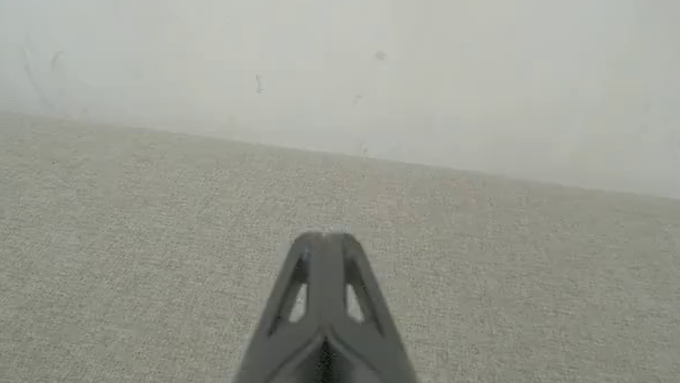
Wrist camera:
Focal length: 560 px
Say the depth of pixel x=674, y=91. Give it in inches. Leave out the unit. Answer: 21.3
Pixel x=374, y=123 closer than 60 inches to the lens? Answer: Yes
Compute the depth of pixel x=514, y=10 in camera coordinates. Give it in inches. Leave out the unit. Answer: 20.3
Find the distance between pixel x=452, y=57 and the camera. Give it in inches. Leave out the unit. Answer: 21.6
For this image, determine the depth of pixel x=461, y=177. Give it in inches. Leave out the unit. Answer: 18.1
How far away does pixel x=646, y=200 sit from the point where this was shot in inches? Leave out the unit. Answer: 18.1
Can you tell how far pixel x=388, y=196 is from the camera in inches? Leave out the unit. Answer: 16.4
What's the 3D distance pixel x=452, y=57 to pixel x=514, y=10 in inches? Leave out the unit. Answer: 2.8
